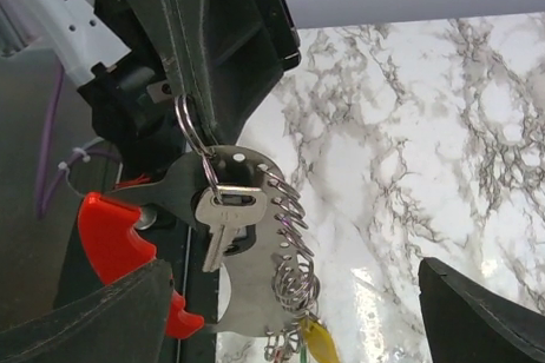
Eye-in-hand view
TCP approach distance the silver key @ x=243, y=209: 0.024m
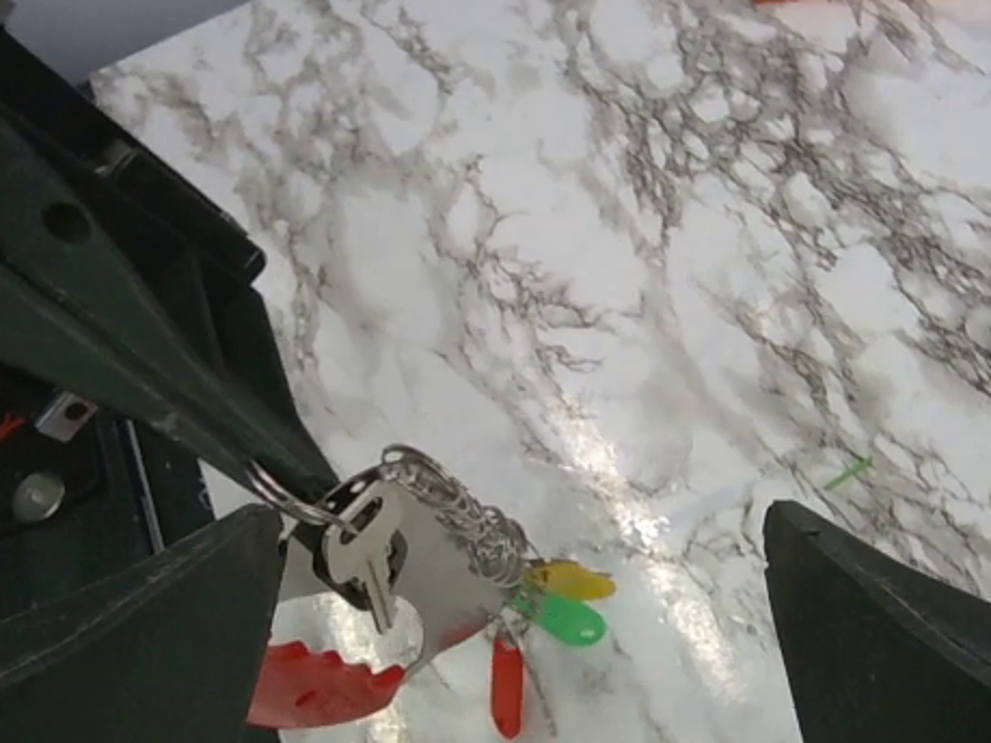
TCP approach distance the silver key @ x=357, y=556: 0.021m
